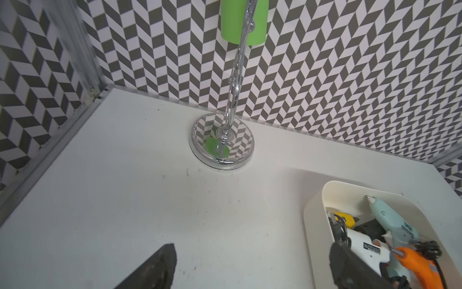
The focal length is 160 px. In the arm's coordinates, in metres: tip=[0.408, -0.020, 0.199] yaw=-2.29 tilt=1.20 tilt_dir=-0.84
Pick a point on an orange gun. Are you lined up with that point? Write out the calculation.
Orange gun: pixel (411, 259)
Spot straight below the gripper: (201, 275)
Gap right in the image ≈ 0.327 m
Gap up in the image ≈ 0.019 m
Image right, in the arm's axes = (cos(yaw), sin(yaw)) = (cos(-2.29), sin(-2.29)) = (-0.659, -0.752)
Image up, in the arm's axes = (-sin(yaw), cos(yaw)) = (0.752, -0.659)
Move = gap right * image right + gap up * image up = 0.327 * (-0.659, -0.752) + 0.019 * (0.752, -0.659) = (-0.201, -0.258) m
New position = tip + move = (0.408, -0.020) + (-0.201, -0.258) = (0.207, -0.278) m
Distance to move = sqrt((-0.201)^2 + (-0.258)^2) = 0.327 m
Lined up (within 0.02 m)? 0.327 >= 0.02, so no
